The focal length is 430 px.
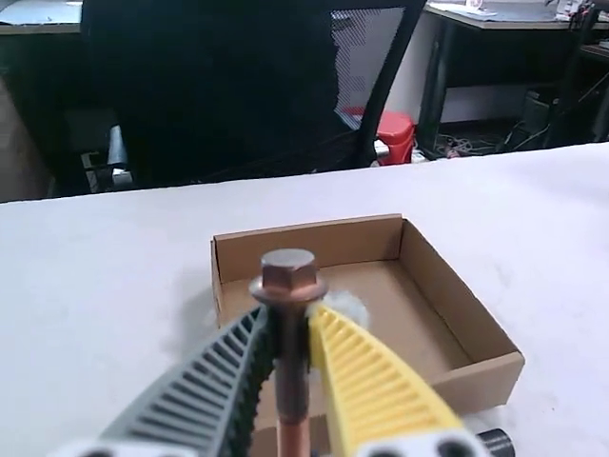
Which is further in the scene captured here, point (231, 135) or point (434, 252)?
point (231, 135)

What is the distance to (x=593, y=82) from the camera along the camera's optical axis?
162.0 cm

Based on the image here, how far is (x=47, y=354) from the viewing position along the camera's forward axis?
26.3 cm

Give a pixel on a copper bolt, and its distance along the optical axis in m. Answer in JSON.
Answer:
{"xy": [287, 351], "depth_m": 0.113}

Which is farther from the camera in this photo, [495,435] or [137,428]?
[495,435]

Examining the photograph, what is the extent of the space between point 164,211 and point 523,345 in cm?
31.3

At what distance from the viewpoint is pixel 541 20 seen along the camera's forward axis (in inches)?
56.71

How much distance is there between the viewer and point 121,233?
37.0cm

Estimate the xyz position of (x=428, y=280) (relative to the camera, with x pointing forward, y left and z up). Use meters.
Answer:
(0.312, -0.090, -0.037)

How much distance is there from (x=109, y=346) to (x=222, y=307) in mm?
75

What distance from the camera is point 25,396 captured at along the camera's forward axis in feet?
0.784

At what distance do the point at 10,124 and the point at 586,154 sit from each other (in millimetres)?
1238

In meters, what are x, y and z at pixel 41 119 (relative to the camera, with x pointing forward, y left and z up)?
(1.249, 0.765, 0.318)

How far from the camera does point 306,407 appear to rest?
118 millimetres

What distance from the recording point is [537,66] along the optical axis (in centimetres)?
183.1

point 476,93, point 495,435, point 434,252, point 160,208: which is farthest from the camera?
point 476,93

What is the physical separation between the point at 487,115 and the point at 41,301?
207.2 cm

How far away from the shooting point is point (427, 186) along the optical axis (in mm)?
458
